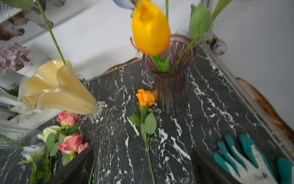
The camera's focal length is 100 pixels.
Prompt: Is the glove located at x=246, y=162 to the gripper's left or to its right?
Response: right

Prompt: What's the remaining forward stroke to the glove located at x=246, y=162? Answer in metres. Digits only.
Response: 0.080

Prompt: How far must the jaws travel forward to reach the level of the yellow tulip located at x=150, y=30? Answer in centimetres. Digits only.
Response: 1.9

